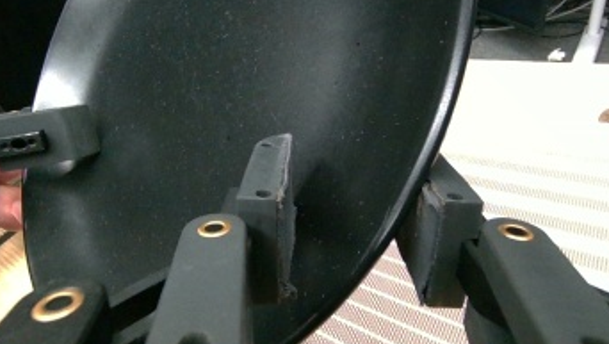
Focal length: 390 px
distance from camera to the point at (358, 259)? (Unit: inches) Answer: 3.1in.
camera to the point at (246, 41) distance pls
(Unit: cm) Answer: 14.9cm.
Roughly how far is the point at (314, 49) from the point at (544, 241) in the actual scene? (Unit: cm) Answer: 8.3cm.
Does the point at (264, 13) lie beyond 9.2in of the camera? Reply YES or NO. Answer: NO.
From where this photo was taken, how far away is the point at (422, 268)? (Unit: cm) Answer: 7.8cm.
